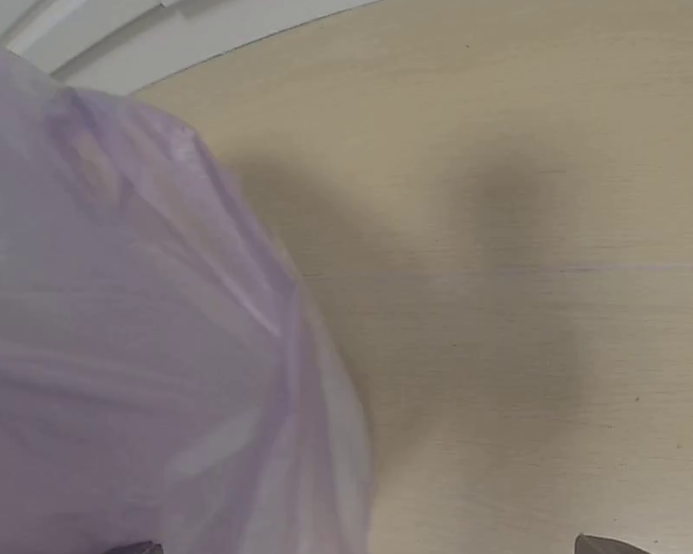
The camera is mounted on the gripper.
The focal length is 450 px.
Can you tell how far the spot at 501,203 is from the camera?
245 millimeters
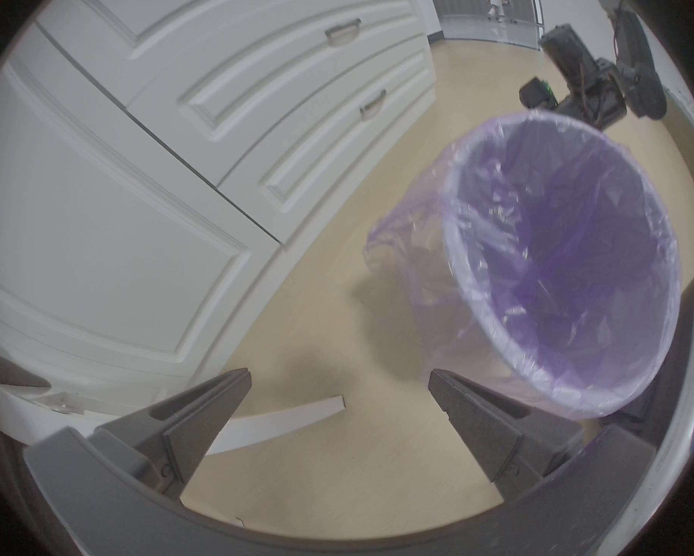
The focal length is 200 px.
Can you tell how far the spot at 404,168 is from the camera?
474 millimeters
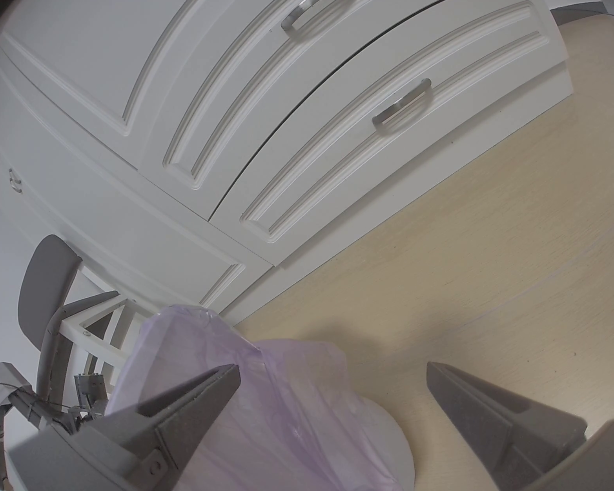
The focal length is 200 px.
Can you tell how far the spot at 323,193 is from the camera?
359 millimeters
